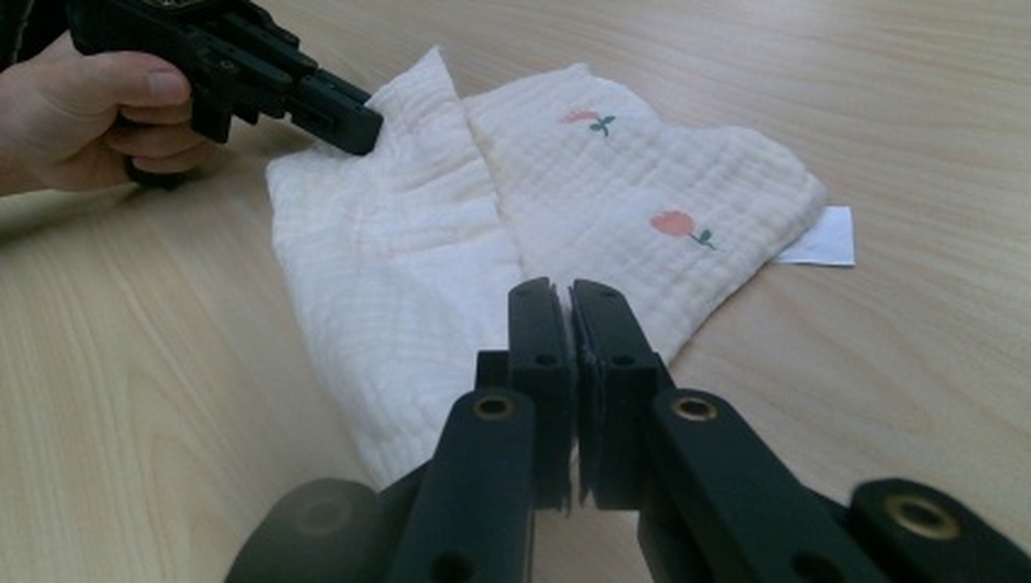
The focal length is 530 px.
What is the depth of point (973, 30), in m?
0.237
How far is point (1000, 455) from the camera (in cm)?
13.4
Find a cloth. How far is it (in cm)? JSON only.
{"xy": [521, 183], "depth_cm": 23.7}
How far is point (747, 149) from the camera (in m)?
0.221
